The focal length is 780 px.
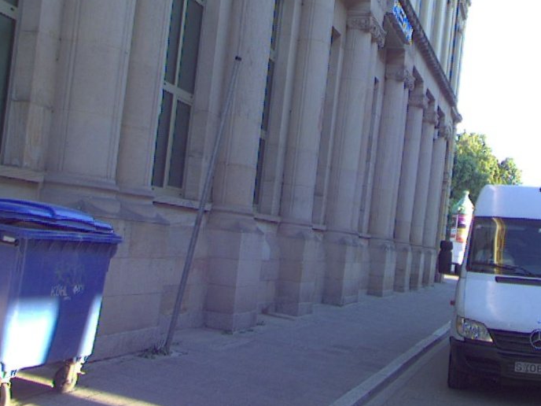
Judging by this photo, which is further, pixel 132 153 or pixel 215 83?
pixel 215 83

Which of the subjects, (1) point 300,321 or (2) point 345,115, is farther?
(2) point 345,115

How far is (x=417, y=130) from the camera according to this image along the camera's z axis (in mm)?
23913

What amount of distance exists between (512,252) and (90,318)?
20.1 feet

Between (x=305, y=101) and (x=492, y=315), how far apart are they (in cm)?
621

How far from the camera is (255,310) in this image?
434 inches

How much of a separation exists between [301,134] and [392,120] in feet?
25.4

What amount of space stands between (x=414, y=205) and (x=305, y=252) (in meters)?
13.9

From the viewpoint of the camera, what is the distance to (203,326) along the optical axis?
10281 mm

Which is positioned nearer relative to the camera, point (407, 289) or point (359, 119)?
point (359, 119)

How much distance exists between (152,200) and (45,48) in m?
1.81

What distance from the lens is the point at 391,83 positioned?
67.6ft

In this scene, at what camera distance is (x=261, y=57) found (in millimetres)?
10699

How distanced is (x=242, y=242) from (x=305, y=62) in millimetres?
4303

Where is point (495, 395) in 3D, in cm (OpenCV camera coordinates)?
(258, 211, 869)

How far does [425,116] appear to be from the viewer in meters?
26.6

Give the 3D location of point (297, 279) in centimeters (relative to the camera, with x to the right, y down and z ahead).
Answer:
(47, 125, 1313)

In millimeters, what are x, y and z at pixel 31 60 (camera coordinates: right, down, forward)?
(-2084, -1193, 6933)

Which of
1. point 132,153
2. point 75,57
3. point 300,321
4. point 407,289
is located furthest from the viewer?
point 407,289

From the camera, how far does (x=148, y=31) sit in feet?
25.7

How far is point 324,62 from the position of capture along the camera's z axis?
44.6 feet

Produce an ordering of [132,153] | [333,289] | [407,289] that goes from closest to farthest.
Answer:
1. [132,153]
2. [333,289]
3. [407,289]

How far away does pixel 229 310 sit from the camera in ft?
33.7
